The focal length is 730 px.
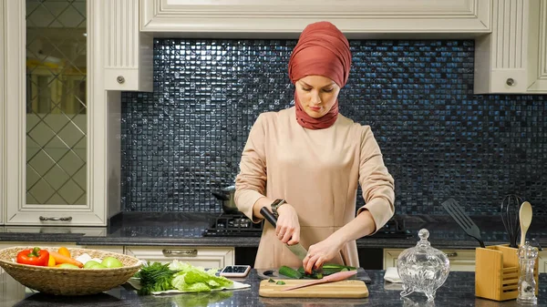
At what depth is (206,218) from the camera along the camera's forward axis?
3.98m

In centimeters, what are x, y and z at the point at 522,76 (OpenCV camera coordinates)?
(120, -37, 351)

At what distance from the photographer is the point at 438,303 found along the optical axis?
1.93 meters

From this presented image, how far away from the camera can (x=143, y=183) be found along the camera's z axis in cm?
402

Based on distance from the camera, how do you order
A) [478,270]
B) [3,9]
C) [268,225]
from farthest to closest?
[3,9] → [268,225] → [478,270]

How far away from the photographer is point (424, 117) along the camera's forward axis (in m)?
3.95

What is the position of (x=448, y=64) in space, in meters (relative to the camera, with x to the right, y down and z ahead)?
(0.94, -0.48, 3.93)

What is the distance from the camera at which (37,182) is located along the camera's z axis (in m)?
3.65

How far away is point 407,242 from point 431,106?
0.94 m

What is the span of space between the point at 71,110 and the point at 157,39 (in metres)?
0.65

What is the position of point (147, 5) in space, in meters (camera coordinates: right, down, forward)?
(-0.62, -0.73, 3.56)

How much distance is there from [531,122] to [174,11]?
6.52 feet

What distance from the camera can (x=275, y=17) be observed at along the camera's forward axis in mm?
3537

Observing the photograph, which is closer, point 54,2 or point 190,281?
point 190,281

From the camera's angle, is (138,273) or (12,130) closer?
(138,273)

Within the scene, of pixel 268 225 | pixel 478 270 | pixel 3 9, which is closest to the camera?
pixel 478 270

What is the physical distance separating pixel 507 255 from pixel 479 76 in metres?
1.94

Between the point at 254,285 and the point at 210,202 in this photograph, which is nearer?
the point at 254,285

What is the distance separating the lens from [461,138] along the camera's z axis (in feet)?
12.9

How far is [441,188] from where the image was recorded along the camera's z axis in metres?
3.96

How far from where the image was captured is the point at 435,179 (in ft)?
13.0

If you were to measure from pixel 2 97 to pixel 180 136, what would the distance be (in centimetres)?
94

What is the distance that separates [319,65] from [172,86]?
175 centimetres
